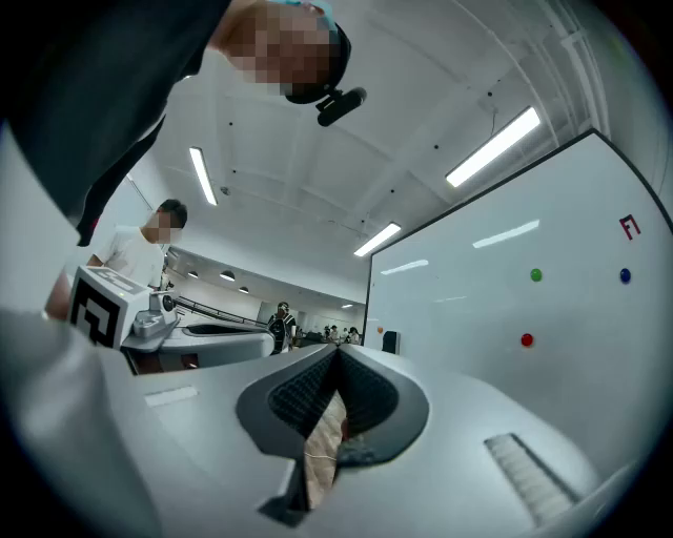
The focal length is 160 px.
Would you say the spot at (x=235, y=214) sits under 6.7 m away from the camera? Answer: Yep
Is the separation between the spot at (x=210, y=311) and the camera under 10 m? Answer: Yep
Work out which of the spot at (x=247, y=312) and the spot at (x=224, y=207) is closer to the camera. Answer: The spot at (x=224, y=207)
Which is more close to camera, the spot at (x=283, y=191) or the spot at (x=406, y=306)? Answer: The spot at (x=406, y=306)
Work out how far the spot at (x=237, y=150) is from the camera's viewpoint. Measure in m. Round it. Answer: 2.2 m
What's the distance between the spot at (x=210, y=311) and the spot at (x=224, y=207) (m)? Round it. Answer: 3.5 m
